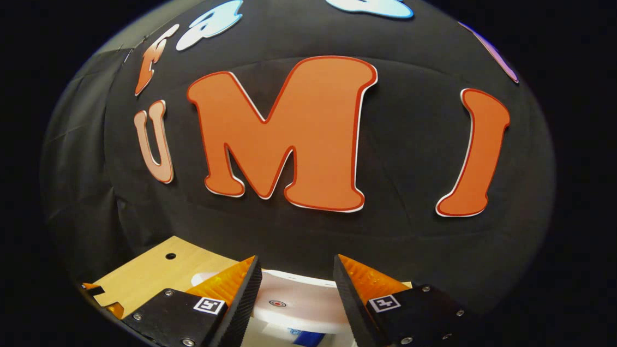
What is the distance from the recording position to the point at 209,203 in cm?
40.5

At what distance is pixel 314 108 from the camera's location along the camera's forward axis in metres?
0.240

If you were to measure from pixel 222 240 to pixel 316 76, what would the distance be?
1.901 ft

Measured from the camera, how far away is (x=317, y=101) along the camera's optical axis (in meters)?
0.235

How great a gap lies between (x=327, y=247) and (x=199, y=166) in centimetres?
37.0

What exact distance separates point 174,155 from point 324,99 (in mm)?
399

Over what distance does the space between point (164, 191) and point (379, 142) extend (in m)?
0.681

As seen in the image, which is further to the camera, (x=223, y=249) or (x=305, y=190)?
(x=223, y=249)

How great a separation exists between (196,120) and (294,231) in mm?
349

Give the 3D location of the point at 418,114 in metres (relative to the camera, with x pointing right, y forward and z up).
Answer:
(0.168, 0.212, 0.103)

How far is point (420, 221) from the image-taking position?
28.8cm

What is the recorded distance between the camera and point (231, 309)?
0.189 ft

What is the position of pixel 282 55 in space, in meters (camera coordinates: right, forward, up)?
(-0.036, 0.220, 0.218)

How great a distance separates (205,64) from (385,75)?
33.4cm

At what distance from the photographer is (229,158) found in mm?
311

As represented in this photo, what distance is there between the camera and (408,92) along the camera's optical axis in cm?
20.3

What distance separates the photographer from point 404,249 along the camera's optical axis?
1.085 feet

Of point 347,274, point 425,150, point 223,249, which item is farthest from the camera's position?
point 223,249

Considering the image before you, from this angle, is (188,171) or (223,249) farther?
(223,249)

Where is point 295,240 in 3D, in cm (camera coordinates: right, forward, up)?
(-2.8, 38.6, -18.0)

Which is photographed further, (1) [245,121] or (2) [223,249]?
(2) [223,249]

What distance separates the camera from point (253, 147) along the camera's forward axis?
0.938 feet

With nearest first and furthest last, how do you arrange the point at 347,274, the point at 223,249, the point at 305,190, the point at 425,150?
the point at 347,274 → the point at 425,150 → the point at 305,190 → the point at 223,249
